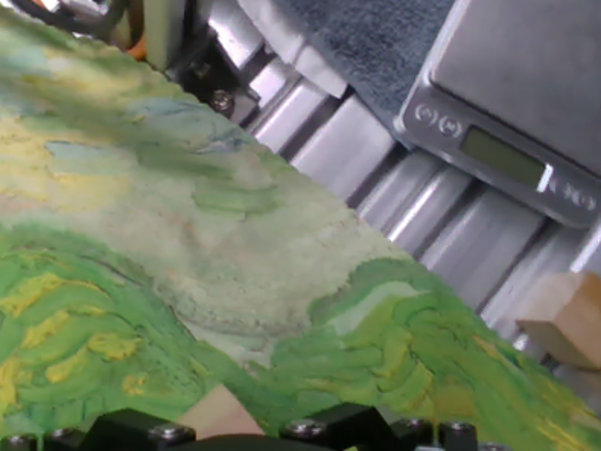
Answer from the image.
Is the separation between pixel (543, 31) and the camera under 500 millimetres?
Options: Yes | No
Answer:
Yes
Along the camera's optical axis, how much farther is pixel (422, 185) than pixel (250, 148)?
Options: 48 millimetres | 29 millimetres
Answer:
48 millimetres
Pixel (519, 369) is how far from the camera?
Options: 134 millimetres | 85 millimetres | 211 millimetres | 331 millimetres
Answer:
331 millimetres
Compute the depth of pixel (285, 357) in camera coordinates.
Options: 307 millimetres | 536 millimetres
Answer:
307 millimetres
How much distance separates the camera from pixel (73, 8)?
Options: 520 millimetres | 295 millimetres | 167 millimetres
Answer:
295 millimetres
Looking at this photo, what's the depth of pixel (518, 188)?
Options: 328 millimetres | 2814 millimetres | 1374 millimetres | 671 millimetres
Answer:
328 millimetres
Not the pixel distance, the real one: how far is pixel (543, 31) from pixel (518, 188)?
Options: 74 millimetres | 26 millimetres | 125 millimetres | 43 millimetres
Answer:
74 millimetres
